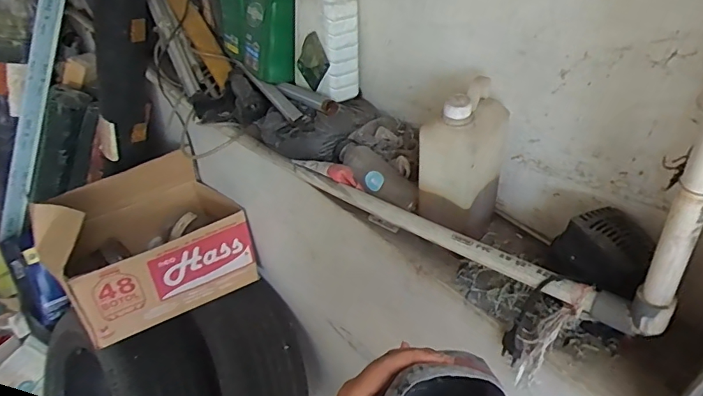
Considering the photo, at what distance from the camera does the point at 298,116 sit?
70.4 cm

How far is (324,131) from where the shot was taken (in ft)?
2.259

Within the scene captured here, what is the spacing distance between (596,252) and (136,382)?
36.40 inches

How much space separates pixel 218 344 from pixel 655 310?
0.866m

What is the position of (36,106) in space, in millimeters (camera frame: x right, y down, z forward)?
(-894, -258, 1354)

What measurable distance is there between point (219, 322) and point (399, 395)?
82.4cm

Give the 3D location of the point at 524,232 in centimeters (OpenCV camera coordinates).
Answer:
(22.8, 4.6, 62.8)

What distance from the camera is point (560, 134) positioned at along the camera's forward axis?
1.753 feet

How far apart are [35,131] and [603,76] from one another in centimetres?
141.7

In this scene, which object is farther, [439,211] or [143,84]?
[143,84]

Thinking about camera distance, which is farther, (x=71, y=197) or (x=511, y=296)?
(x=71, y=197)

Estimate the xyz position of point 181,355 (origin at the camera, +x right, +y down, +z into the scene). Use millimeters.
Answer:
(-363, 336, 1018)

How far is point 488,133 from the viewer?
1.649 feet

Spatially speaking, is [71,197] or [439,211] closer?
[439,211]

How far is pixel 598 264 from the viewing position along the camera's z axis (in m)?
0.473

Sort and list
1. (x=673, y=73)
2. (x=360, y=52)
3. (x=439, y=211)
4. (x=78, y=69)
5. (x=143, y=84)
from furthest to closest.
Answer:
(x=78, y=69) > (x=143, y=84) > (x=360, y=52) > (x=439, y=211) > (x=673, y=73)

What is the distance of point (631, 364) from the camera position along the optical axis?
1.596 ft

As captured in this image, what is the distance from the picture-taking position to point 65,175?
1351mm

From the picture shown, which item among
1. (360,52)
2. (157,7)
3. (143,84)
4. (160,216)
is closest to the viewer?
(360,52)

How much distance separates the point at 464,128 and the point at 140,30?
80.8 centimetres

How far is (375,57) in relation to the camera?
28.08 inches

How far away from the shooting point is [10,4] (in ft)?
4.421

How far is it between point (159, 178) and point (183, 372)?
0.444m
